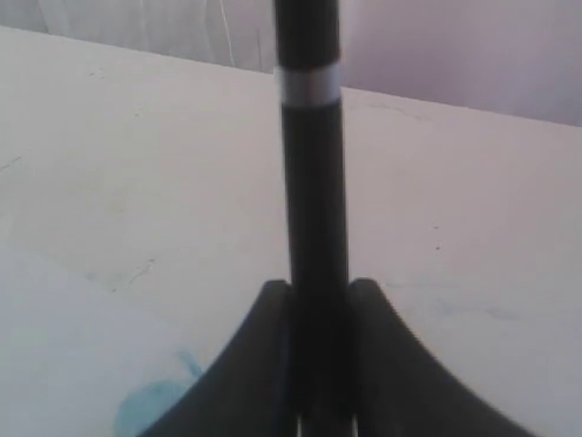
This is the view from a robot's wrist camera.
From where this photo was taken, how far away is the brush seen at x=309, y=149?
A: 39 millimeters B: 91 millimeters C: 59 millimeters
-> B
In this picture, how far from the camera is the surface at x=140, y=39?
A: 453 millimeters B: 877 millimeters
-> B
Which is farther away in this picture, the surface at x=518, y=315 or the surface at x=332, y=33?
A: the surface at x=332, y=33 B: the surface at x=518, y=315
-> B
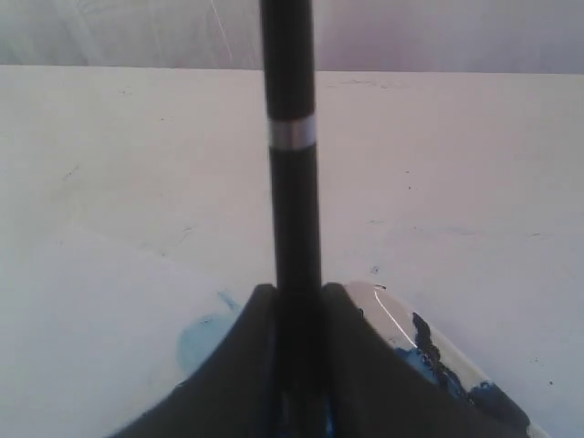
From where this photo was taken, how far away is the handle seen at x=289, y=182?
A: 693 millimeters B: 352 millimeters C: 91 millimeters D: 179 millimeters
-> C
In this picture, how far from the camera is the surface at x=249, y=146?
A: 983 millimeters B: 3358 millimeters C: 532 millimeters D: 1817 millimeters
-> C
Which is farther away in this picture, the surface at x=29, y=360 or the surface at x=391, y=15?
A: the surface at x=391, y=15 B: the surface at x=29, y=360
-> A
